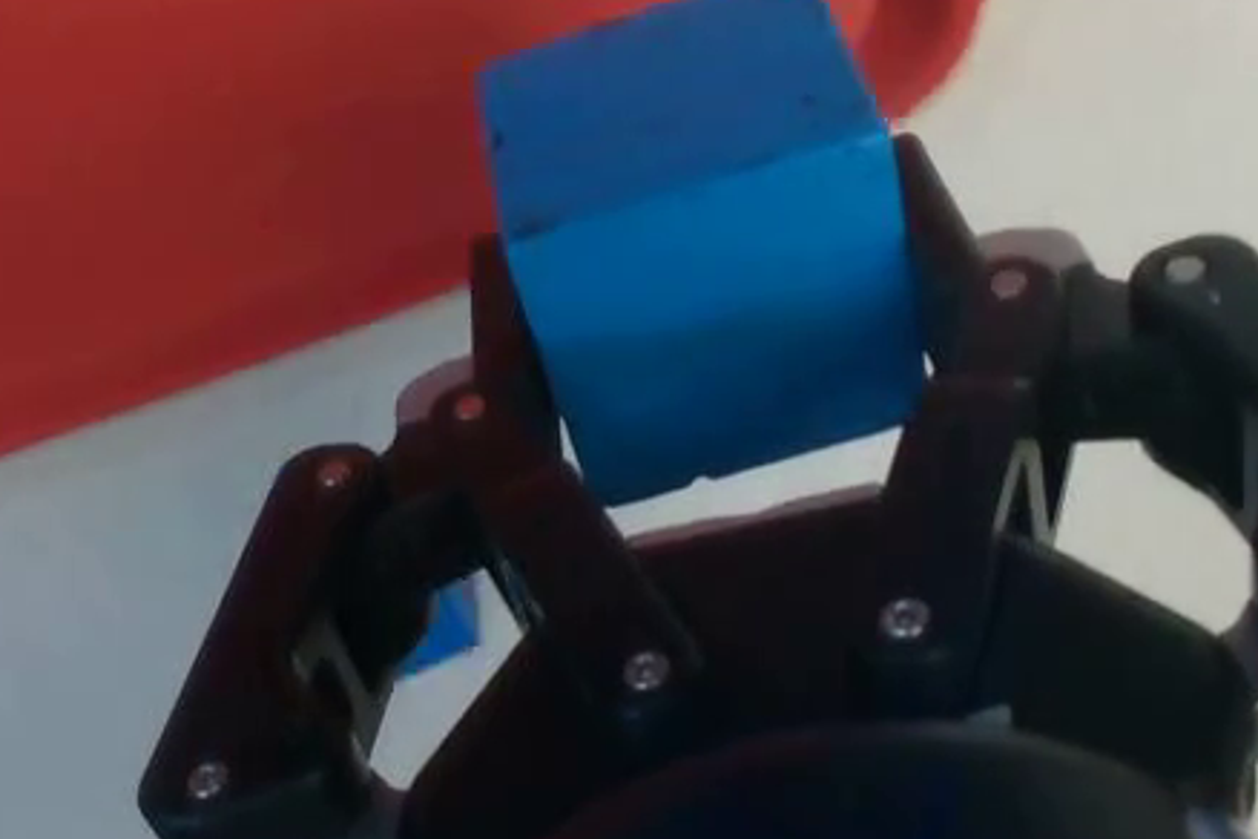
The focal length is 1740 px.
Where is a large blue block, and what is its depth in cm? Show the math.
Location: (710, 231)
Endpoints: (517, 293), (896, 179)
Apparent size = sqrt((896 - 517)^2 + (293 - 179)^2) = 396 px
Physical size: about 4.3 cm
Distance from the camera = focal length * physical size / apparent size = 1740 * 4.3 / 396 = 18.9 cm
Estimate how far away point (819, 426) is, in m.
0.211
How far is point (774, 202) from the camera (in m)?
0.193
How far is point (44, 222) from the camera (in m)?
0.370
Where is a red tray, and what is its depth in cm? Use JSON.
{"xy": [122, 90], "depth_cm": 35.5}
